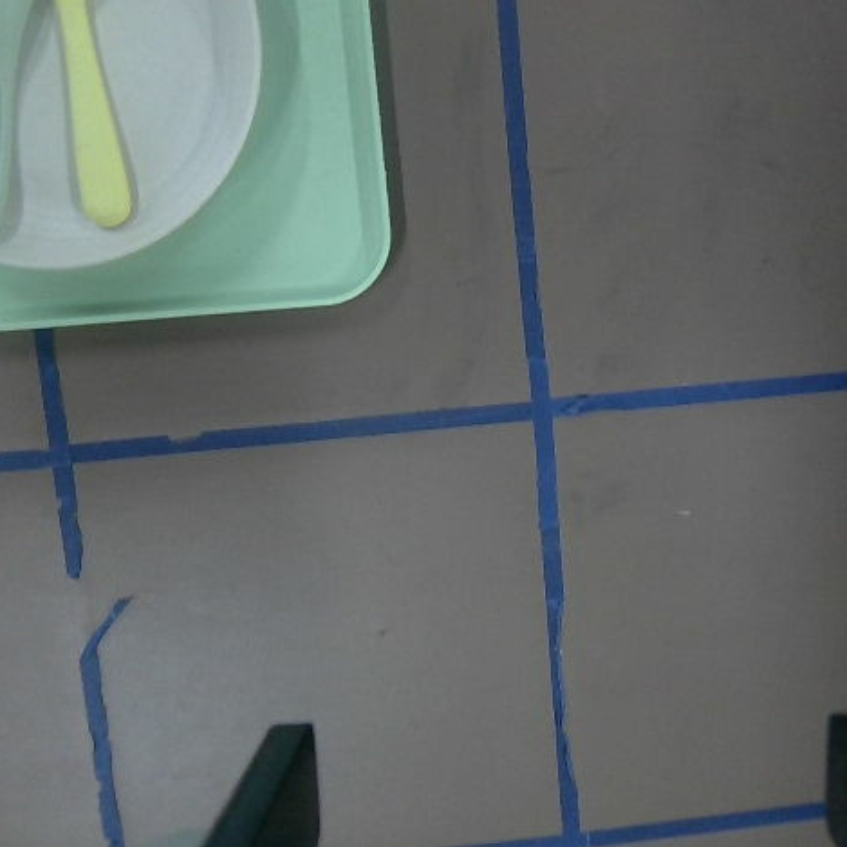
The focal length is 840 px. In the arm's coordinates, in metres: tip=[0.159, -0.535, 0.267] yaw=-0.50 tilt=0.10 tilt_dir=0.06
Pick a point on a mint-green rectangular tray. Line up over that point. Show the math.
Mint-green rectangular tray: pixel (293, 233)
Where the gripper would land: (487, 520)
Error right in the picture: about -0.093 m
Error up in the picture: about 0.147 m
Picture right, in the arm's axes = (cos(yaw), sin(yaw)) = (cos(-0.50), sin(-0.50)) = (0.878, -0.479)
Picture up, in the arm's axes = (-sin(yaw), cos(yaw)) = (0.479, 0.878)
Move = error right * picture right + error up * picture up = -0.093 * (0.878, -0.479) + 0.147 * (0.479, 0.878) = (-0.011, 0.174) m
Target = tip + move = (0.159, -0.535) + (-0.011, 0.174) = (0.148, -0.361) m
Distance to move = sqrt((-0.011)^2 + 0.174^2) = 0.174 m
Already lined up (within 0.02 m)? 0.174 >= 0.02, so no
